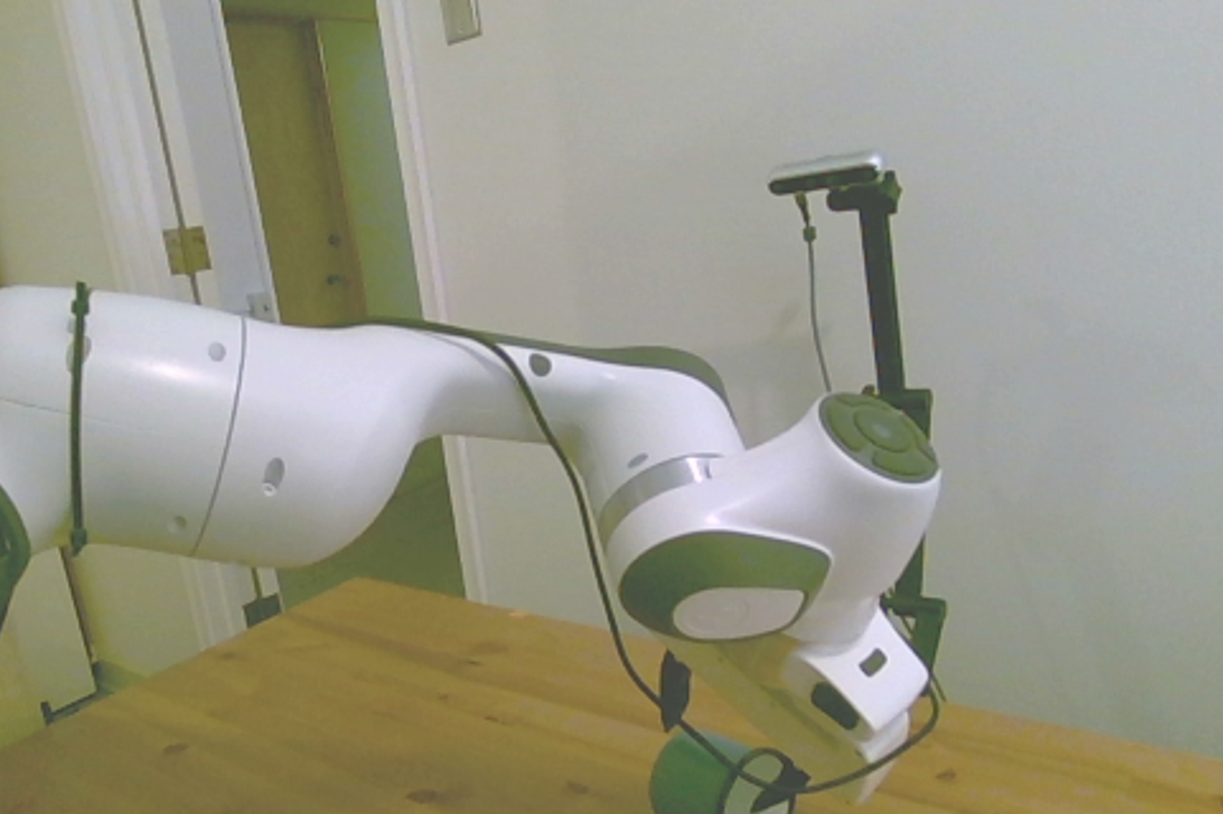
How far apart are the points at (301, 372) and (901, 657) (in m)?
0.401
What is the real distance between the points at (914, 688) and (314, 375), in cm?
40.1
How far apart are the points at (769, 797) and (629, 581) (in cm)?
28.5
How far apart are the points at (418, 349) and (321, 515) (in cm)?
10.9
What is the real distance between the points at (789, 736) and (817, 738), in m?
0.023
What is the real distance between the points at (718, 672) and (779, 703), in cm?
4.9
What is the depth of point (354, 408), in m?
0.413
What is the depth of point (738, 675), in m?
0.660
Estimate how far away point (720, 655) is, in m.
0.666
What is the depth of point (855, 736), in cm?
58.0
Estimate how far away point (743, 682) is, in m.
0.659
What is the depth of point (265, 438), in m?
0.390
